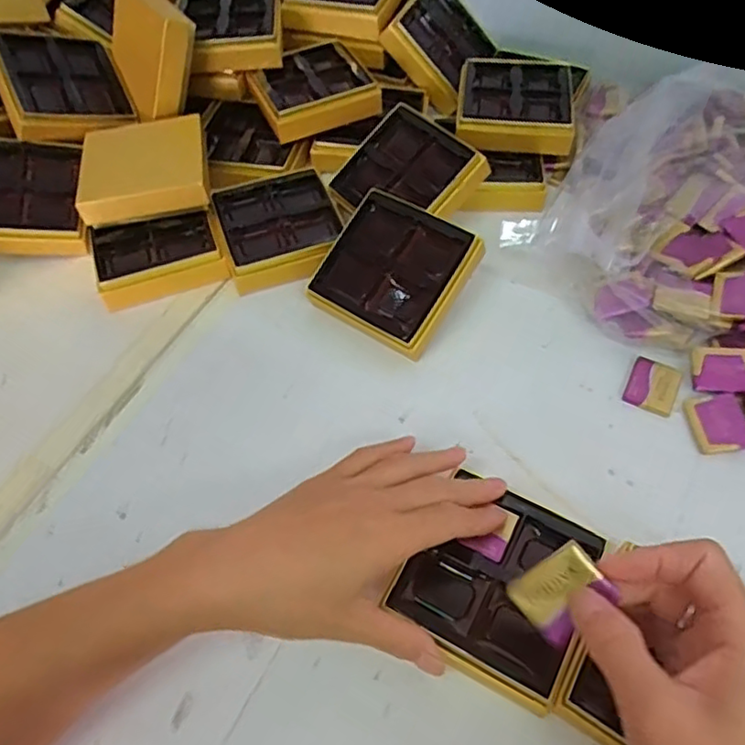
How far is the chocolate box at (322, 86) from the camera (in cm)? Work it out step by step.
Endpoints: (259, 107), (368, 72)
Physical size ≈ 10.3 cm
Size in pixels = √((368 − 259)² + (107 − 72)²) = 114 px
Focal length ≈ 620 px
Distance from the camera = focal length × physical size / size in pixels = 620 × 10.3 / 114 = 56.0 cm
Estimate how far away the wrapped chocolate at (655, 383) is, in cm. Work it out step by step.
Endpoints: (628, 377), (677, 395)
Physical size ≈ 3.6 cm
Size in pixels = √((677 − 628)² + (395 − 377)²) = 52 px
Distance from the camera = focal length × physical size / size in pixels = 620 × 3.6 / 52 = 42.9 cm
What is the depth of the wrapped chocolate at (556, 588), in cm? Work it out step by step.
Endpoints: (527, 620), (594, 564)
Physical size ≈ 3.9 cm
Size in pixels = √((594 − 527)² + (620 − 564)²) = 87 px
Distance from the camera = focal length × physical size / size in pixels = 620 × 3.9 / 87 = 27.8 cm
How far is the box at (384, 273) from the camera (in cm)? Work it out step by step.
Endpoints: (430, 213), (357, 328)
Physical size ≈ 10.0 cm
Size in pixels = √((430 − 357)² + (328 − 213)²) = 136 px
Distance from the camera = focal length × physical size / size in pixels = 620 × 10.0 / 136 = 45.6 cm
